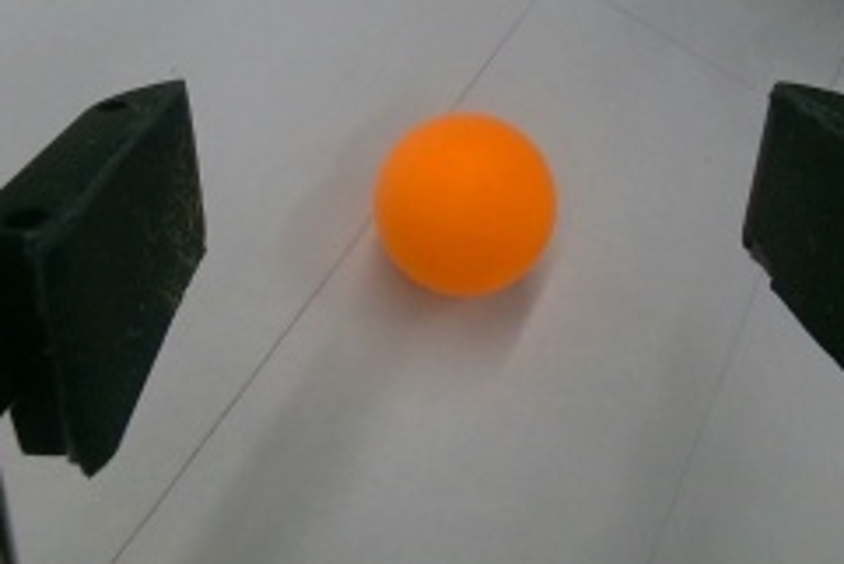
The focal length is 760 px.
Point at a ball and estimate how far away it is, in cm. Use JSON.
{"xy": [467, 204], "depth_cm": 15.2}
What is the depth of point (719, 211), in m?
0.207
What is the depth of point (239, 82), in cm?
19.8
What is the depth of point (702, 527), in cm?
16.5
